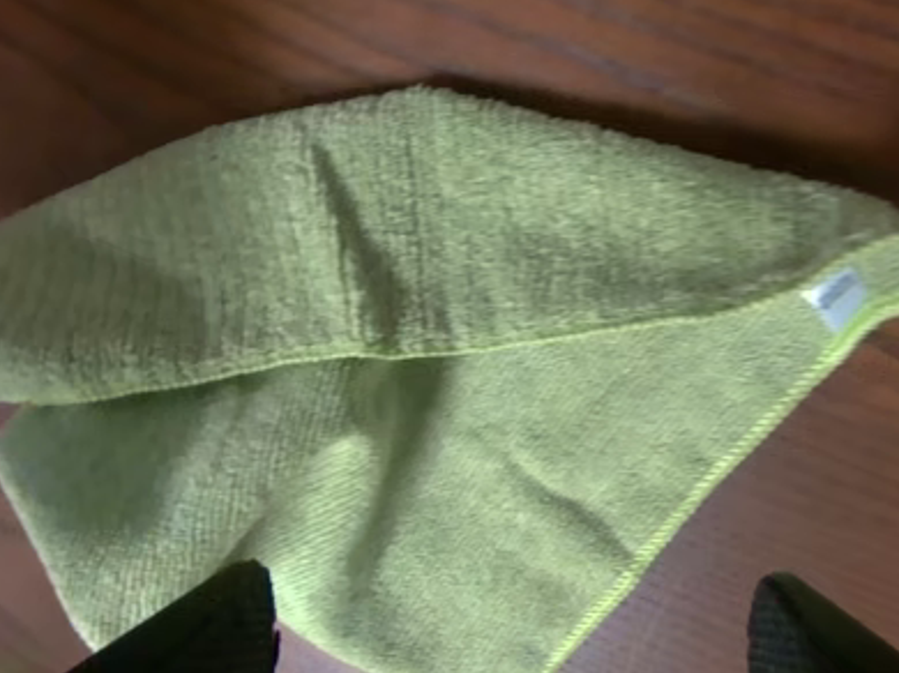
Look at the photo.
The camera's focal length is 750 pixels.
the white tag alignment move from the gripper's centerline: 0.078 m right, 0.008 m up
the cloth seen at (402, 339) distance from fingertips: 0.122 m
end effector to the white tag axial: 0.097 m
